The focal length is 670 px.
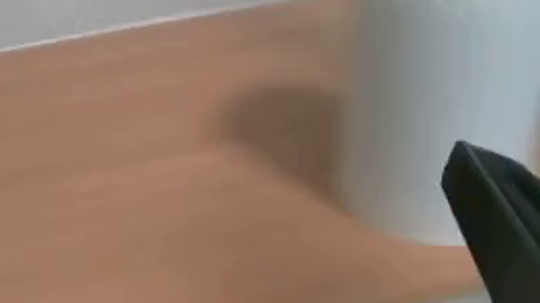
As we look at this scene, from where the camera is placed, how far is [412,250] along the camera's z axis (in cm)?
49.3

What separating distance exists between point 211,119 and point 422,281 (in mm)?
276

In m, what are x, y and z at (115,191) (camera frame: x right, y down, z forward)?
(-0.133, 0.034, 0.556)

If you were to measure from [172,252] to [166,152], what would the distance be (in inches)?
5.59

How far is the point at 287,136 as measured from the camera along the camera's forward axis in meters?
0.63

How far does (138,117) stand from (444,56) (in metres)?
0.34

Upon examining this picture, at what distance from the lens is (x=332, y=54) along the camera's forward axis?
2.558ft

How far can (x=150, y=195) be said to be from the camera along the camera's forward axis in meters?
0.55

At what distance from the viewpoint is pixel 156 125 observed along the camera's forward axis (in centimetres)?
65.0

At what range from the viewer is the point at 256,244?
49.8 cm

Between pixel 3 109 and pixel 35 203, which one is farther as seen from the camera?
pixel 3 109

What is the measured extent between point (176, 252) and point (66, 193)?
12.9 centimetres

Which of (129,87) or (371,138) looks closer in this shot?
(371,138)

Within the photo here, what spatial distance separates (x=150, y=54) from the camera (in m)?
0.80

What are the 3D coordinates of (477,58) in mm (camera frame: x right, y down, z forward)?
(118, -54, 423)

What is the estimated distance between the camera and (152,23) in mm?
892

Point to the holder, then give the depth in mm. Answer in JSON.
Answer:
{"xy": [459, 80], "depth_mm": 430}

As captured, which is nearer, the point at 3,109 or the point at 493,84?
the point at 493,84
